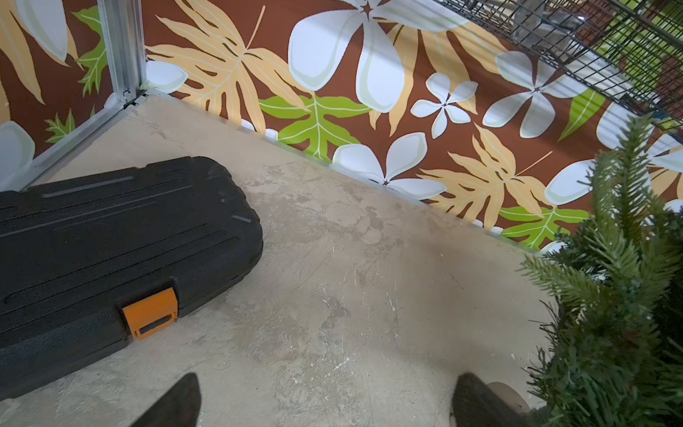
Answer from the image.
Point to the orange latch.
x=151, y=311
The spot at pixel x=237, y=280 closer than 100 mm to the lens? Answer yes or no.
no
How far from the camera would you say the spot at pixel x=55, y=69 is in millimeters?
approximately 351 mm
